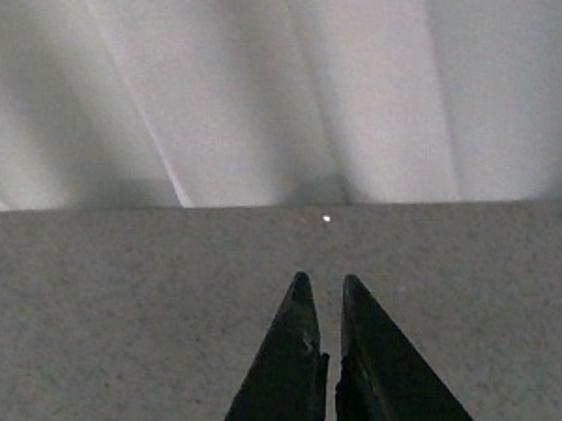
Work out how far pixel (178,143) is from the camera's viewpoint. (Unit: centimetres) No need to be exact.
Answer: about 54 centimetres
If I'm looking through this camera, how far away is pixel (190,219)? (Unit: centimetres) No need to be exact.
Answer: about 60 centimetres
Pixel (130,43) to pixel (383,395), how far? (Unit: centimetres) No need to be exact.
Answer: about 42 centimetres
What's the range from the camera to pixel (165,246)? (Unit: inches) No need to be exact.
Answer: about 23 inches
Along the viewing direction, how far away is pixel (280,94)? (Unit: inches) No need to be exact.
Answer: about 21 inches
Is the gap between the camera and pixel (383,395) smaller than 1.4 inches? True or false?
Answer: false
